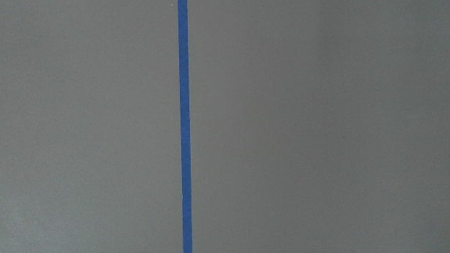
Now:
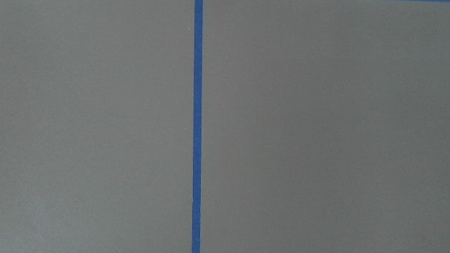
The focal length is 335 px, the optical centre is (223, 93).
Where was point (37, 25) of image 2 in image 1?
out of view
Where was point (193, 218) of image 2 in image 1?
[184, 216]
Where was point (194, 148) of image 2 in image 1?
[182, 140]
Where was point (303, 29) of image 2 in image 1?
[303, 2]
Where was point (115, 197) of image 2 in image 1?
[96, 197]
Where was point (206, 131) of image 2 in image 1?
[195, 120]
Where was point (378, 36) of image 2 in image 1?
[388, 8]
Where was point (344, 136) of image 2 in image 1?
[348, 121]
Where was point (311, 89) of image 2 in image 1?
[312, 70]
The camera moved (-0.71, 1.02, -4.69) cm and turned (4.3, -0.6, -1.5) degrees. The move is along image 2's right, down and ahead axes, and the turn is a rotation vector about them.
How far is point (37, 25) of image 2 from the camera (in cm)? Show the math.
Match in image 1: out of view, so can't triangulate
Depth ≈ 39.7 cm
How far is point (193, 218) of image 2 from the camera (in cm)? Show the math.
Match in image 1: (184, 216)
Lens distortion: small
With the camera's turn undone = (184, 216) rotated by (-4.3, 0.6, 1.5) degrees = (183, 244)
Disparity in y = 244 - 218 = 26 px
Pixels from centre = 244 - 93 = 151 px
Depth = (focal length · move down - pixels from centre · move ahead) / disparity = (335 · 1.02 - 151 · (-4.69)) / 26 = (341.7 - (-708.19)) / 26 = 1049.89 / 26 = 40.4 cm
